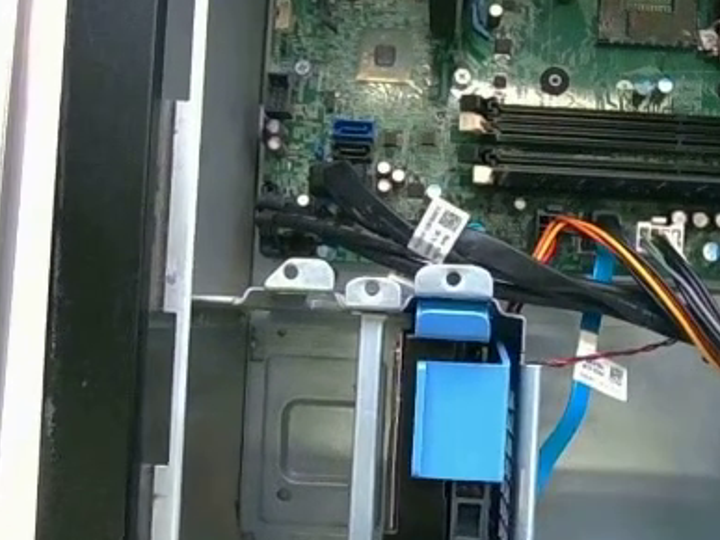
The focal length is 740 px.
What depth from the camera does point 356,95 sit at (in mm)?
315

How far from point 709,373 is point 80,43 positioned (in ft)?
0.911

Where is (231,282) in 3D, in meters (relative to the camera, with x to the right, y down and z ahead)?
(-0.043, 0.004, 0.257)

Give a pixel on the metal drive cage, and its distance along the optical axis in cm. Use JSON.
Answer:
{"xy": [309, 412], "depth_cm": 32.7}

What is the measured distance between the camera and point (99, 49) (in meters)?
0.159

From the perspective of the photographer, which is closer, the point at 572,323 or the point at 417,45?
the point at 572,323

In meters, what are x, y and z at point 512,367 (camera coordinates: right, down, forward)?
(0.037, 0.023, 0.173)

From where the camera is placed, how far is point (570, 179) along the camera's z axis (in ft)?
0.937

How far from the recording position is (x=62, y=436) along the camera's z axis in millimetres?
154

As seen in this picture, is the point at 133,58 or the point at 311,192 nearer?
the point at 133,58

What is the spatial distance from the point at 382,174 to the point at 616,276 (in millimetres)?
104

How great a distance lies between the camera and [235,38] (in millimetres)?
264

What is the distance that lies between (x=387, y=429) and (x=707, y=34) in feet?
0.763

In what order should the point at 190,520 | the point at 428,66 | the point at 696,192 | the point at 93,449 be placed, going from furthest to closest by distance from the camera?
1. the point at 428,66
2. the point at 696,192
3. the point at 190,520
4. the point at 93,449

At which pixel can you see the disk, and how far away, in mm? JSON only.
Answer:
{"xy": [456, 412], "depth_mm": 164}

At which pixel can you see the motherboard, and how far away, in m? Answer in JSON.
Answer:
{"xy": [586, 19], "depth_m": 0.308}

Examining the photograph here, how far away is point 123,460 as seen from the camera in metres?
0.153

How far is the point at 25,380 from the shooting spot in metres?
0.339

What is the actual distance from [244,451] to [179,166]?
0.632 ft

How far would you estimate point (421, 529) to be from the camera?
0.168 m
